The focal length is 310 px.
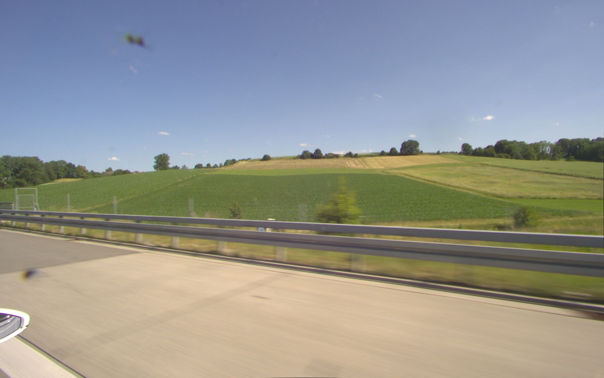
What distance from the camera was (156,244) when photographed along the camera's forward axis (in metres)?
10.2

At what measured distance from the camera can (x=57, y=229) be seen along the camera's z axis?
14.8 meters

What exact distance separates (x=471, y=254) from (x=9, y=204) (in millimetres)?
26678

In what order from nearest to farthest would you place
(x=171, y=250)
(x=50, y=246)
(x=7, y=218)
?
1. (x=171, y=250)
2. (x=50, y=246)
3. (x=7, y=218)

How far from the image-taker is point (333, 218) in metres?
13.0

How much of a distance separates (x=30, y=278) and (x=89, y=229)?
9229 mm

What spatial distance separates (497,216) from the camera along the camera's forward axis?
6708cm

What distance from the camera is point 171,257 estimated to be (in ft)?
26.2

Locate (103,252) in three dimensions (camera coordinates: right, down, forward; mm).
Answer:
(-5628, 1562, 8759)

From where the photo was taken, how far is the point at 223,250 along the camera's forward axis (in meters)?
8.47

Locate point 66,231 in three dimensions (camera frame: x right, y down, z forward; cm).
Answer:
(-1014, 153, 1325)

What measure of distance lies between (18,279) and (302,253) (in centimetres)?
593

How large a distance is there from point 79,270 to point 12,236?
9.18 meters

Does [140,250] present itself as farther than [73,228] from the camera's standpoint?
No

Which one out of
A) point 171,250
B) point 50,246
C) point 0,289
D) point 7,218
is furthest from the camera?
point 7,218

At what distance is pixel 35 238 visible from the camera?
11778mm

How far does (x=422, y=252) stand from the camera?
5452mm

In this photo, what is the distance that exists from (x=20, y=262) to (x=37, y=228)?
10.1m

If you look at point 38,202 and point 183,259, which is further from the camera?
point 38,202

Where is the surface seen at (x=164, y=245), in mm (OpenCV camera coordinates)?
(-4407, 1567, 9882)

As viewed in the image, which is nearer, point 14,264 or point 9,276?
point 9,276

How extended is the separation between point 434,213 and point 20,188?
2988 inches

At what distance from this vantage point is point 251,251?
333 inches
